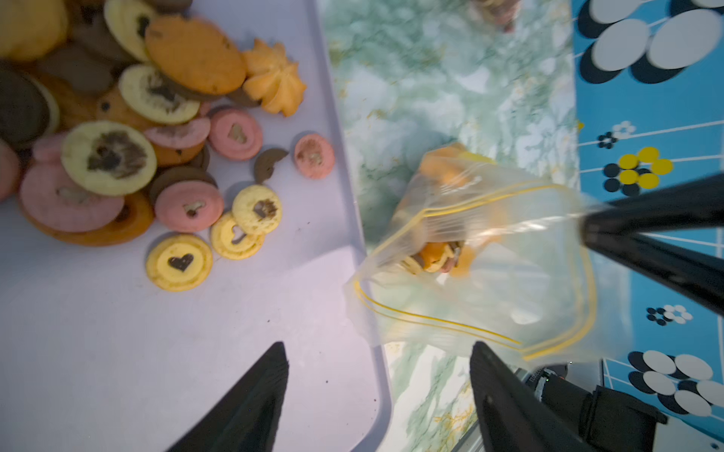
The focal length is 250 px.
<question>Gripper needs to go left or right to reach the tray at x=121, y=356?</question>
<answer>left</answer>
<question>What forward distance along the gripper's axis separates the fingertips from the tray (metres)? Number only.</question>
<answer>0.027</answer>
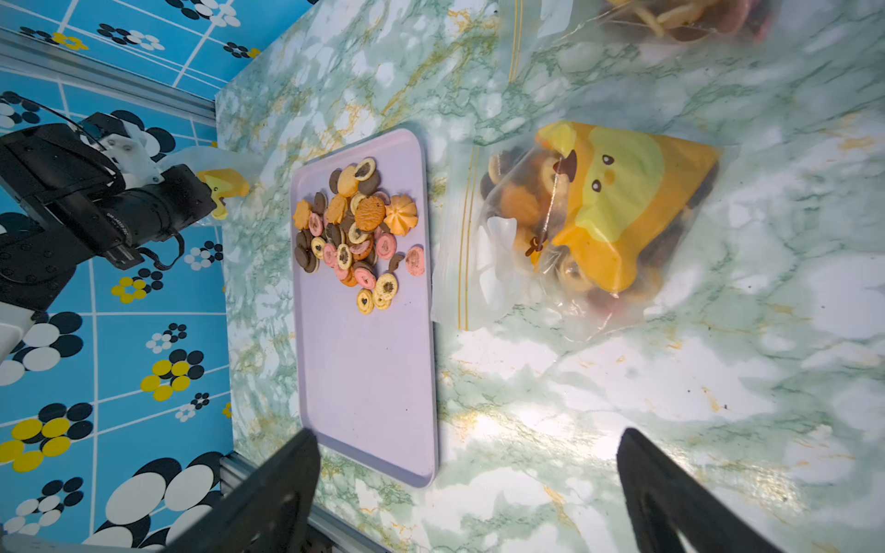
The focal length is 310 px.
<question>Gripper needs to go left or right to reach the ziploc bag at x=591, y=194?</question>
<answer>right</answer>
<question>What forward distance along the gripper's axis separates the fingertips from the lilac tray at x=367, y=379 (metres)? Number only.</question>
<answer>0.231</answer>
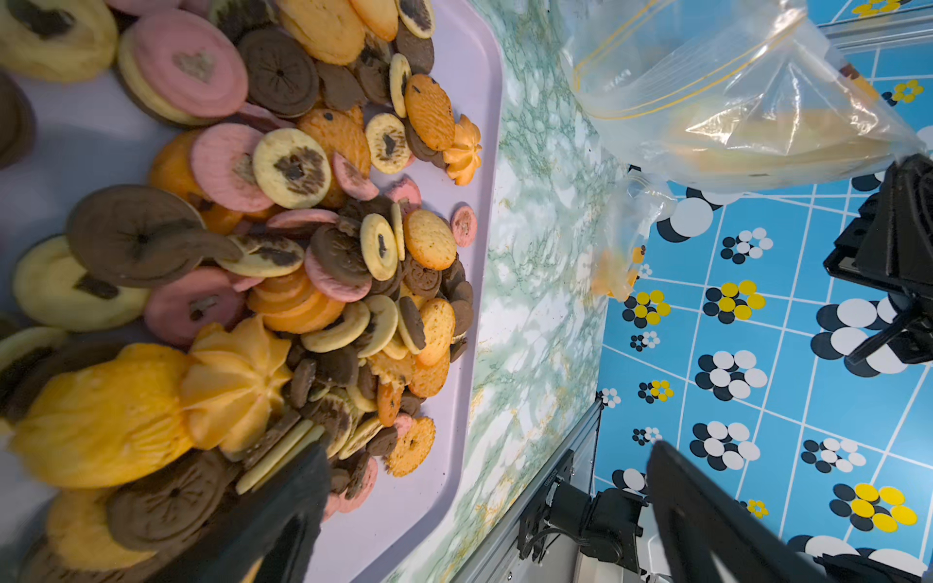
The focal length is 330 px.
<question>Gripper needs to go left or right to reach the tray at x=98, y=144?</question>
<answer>left</answer>
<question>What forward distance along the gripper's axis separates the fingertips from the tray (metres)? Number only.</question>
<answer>0.053</answer>
